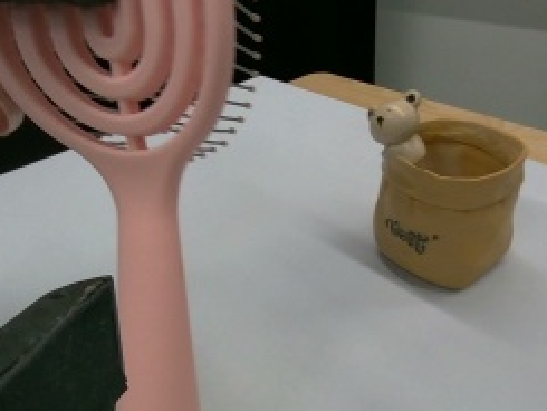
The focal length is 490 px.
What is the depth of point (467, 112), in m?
0.52
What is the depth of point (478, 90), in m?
1.43
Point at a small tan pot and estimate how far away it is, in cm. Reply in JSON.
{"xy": [447, 197], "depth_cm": 25.1}
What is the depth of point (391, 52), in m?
1.51
